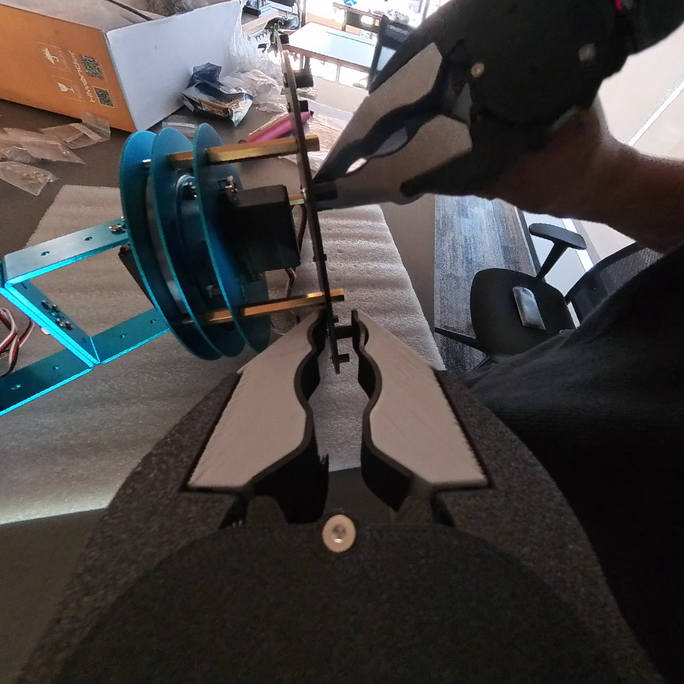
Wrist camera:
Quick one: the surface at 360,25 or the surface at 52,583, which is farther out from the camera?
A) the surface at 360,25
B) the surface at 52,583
A
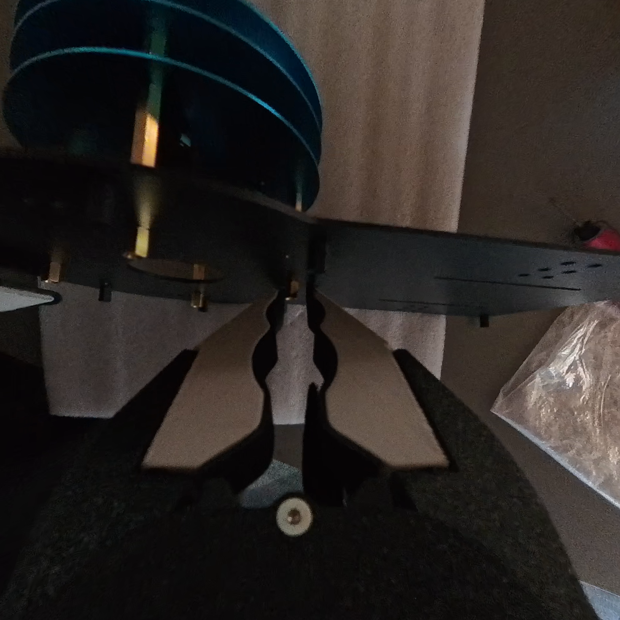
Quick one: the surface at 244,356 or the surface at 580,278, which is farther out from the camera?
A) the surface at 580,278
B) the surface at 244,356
A
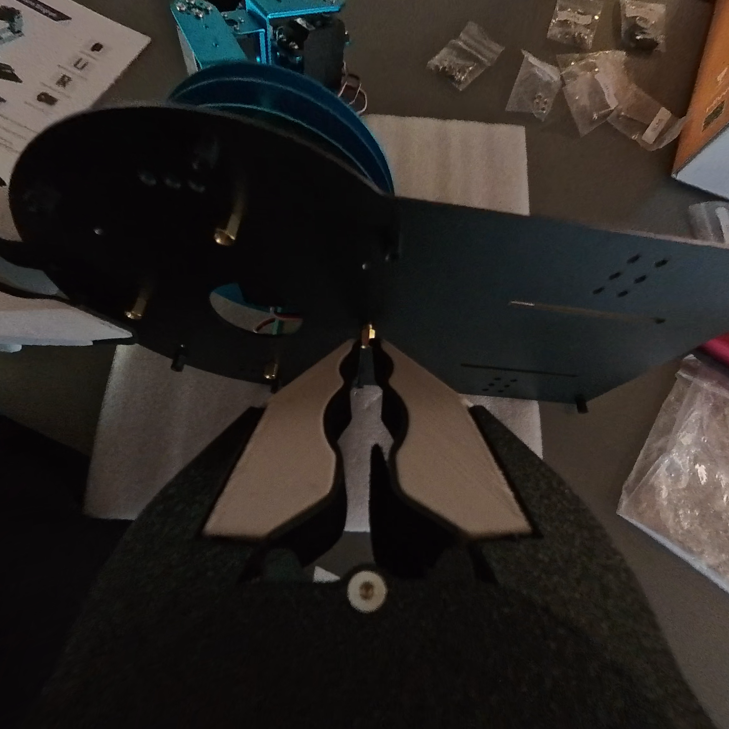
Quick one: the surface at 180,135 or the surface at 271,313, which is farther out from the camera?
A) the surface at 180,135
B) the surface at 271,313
B
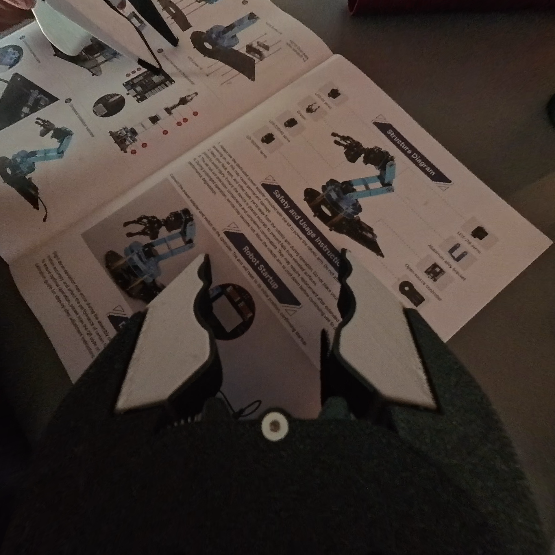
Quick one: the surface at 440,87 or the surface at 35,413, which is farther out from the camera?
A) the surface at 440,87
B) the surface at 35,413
A
